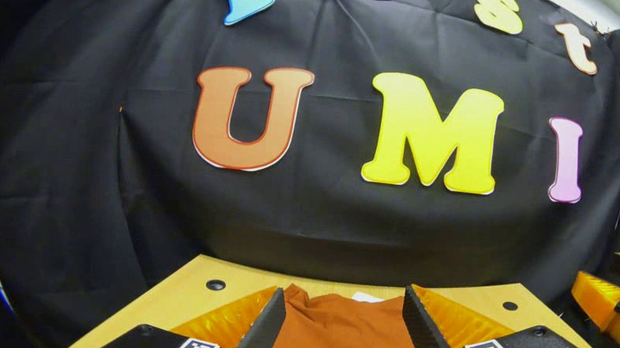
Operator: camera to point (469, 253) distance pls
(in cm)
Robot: approximately 47.6 centimetres
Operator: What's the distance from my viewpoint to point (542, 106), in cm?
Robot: approximately 43.0 centimetres
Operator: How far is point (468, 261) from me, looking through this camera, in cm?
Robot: approximately 47.9 centimetres
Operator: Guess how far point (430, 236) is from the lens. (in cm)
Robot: approximately 48.6 centimetres
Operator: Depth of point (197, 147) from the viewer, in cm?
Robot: approximately 54.4 centimetres
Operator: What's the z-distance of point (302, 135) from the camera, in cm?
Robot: approximately 51.3 centimetres
